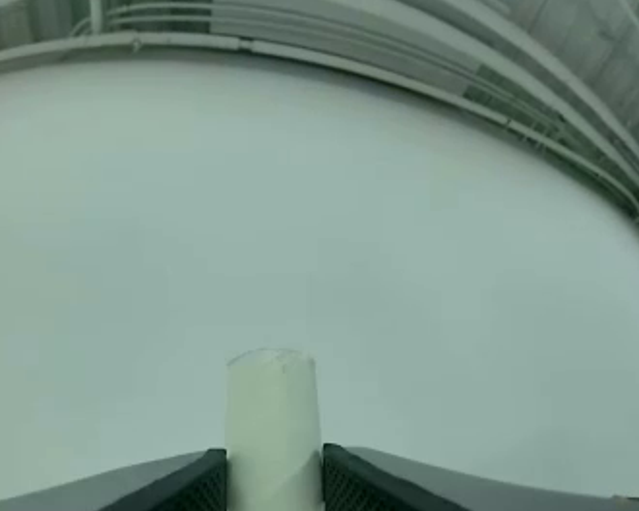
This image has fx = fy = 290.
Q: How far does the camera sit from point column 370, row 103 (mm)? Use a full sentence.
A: Point column 370, row 103 appears at a camera distance of 1121 mm.
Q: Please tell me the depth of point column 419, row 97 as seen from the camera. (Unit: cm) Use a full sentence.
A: From the lens, point column 419, row 97 is about 128.3 cm away.
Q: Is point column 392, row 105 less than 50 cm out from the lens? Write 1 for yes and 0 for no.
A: 0
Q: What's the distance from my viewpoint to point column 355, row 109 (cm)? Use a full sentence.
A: The distance between the lens and point column 355, row 109 is 105.8 cm.
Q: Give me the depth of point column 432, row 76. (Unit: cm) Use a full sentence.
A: Relative to the camera, point column 432, row 76 sits at a depth of 132.5 cm.
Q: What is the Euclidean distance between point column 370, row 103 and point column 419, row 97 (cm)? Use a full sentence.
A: The direct distance between point column 370, row 103 and point column 419, row 97 works out to 32.3 cm.
